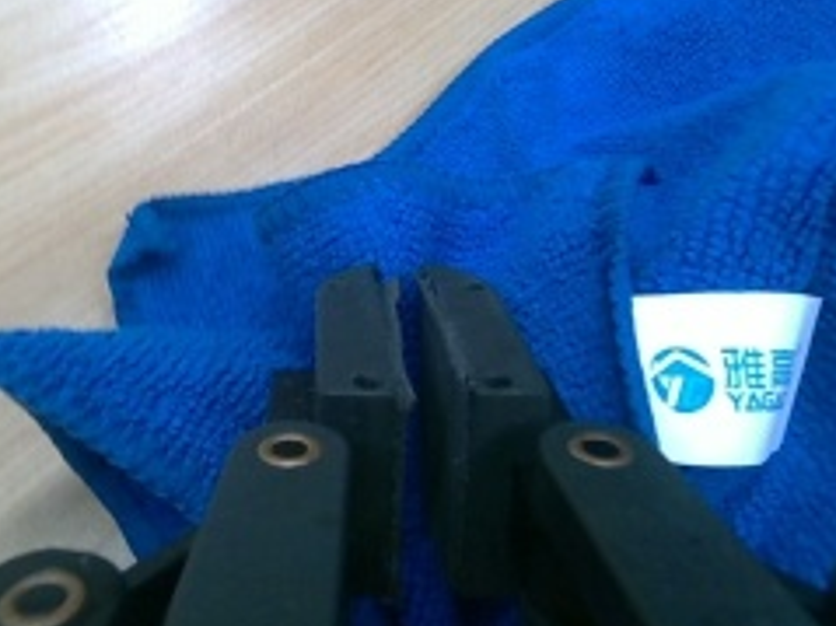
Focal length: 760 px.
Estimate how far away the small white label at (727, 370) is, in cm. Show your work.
Real size ≈ 2.4 cm
Endpoints: (727, 295), (727, 463)
Size in the image = 463 − 295 = 168 px
Distance from the camera = focal length × real size ÷ size in the image = 760 × 2.4 ÷ 168 = 10.9 cm
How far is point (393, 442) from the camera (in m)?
0.078
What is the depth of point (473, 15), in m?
0.195
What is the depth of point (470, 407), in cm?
7.8
